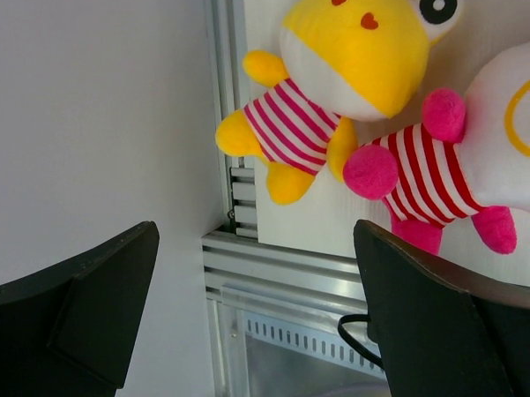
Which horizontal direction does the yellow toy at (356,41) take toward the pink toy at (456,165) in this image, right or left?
right
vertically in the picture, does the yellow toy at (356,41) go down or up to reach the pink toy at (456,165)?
down
